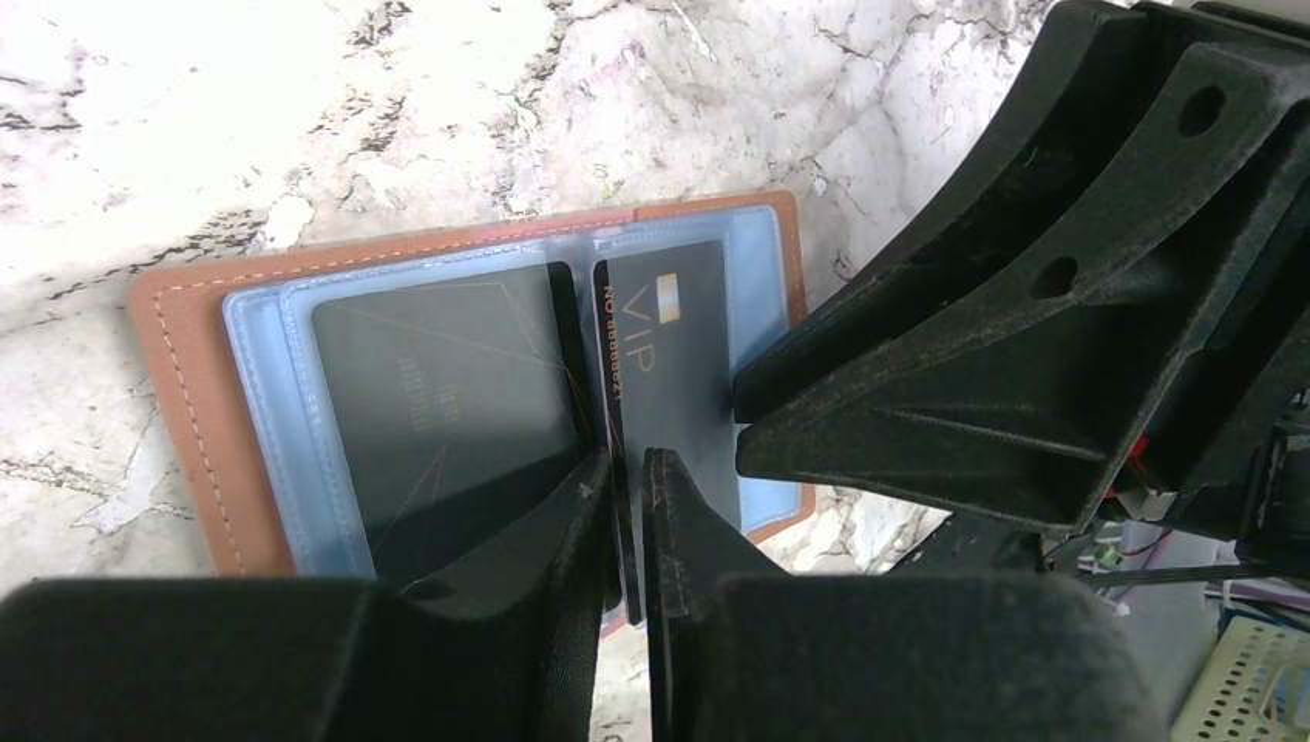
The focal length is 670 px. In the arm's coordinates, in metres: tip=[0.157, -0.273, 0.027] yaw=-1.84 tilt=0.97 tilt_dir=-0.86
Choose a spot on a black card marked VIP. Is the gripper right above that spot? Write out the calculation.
Black card marked VIP: pixel (672, 348)
Going straight down, the gripper lands at: (581, 447)
Gap right in the image ≈ 0.021 m
Gap up in the image ≈ 0.023 m
Image right, in the arm's axes = (cos(yaw), sin(yaw)) = (cos(-1.84), sin(-1.84)) = (-0.266, -0.964)
Image up, in the arm's axes = (-sin(yaw), cos(yaw)) = (0.964, -0.266)
Move = gap right · image right + gap up · image up = 0.021 · (-0.266, -0.964) + 0.023 · (0.964, -0.266) = (0.017, -0.026) m
Target = tip + move = (0.157, -0.273) + (0.017, -0.026) = (0.174, -0.299) m
Distance to move = √(0.017² + (-0.026)²) = 0.031 m
Lined up (within 0.02 m)? 0.031 ≥ 0.02, so no
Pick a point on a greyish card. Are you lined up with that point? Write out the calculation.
Greyish card: pixel (439, 402)
Going straight down, the gripper lands at: (581, 447)
Gap right in the image ≈ -0.038 m
Gap up in the image ≈ 0.017 m
Image right, in the arm's axes = (cos(yaw), sin(yaw)) = (cos(-1.84), sin(-1.84)) = (-0.266, -0.964)
Image up, in the arm's axes = (-sin(yaw), cos(yaw)) = (0.964, -0.266)
Move = gap right · image right + gap up · image up = -0.038 · (-0.266, -0.964) + 0.017 · (0.964, -0.266) = (0.026, 0.032) m
Target = tip + move = (0.157, -0.273) + (0.026, 0.032) = (0.183, -0.241) m
Distance to move = √(0.026² + 0.032²) = 0.041 m
Lined up (within 0.02 m)? 0.041 ≥ 0.02, so no
